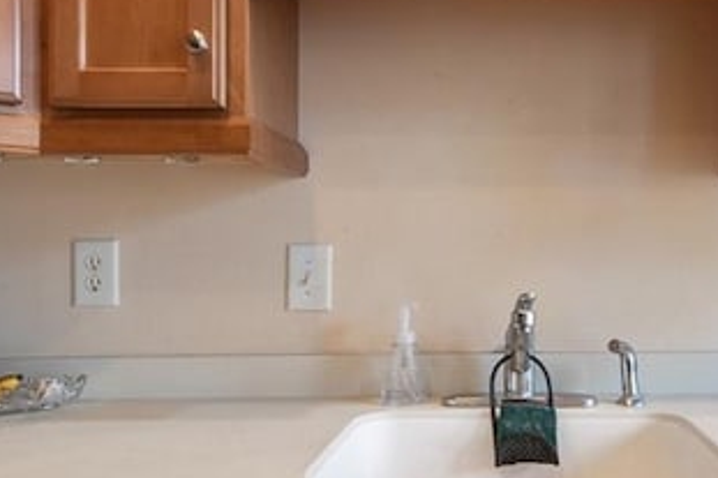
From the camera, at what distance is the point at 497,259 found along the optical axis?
1.40 m

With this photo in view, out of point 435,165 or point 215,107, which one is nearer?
point 215,107

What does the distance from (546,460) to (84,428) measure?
2.37 ft

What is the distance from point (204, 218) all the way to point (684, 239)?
2.93ft

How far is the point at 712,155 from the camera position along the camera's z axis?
1317mm

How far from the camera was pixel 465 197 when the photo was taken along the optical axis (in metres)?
1.41

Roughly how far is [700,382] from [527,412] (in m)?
0.36

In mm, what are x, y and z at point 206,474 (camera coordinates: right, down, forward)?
(-176, 284, 996)

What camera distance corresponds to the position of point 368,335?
4.74ft

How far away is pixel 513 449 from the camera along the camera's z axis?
49.2 inches

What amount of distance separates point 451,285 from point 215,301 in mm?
436

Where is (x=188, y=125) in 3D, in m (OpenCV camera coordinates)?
(-0.23, -0.16, 1.14)

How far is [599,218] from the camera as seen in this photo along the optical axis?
1361mm

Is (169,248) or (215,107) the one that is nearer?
(215,107)

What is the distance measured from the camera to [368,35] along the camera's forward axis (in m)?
1.43

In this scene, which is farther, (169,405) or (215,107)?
(169,405)

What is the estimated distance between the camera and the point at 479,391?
4.60 feet

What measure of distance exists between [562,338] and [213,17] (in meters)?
0.80

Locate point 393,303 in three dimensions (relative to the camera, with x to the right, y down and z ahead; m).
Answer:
(0.07, 0.12, 1.44)

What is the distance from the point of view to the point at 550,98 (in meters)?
1.37

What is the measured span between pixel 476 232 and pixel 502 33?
37 centimetres
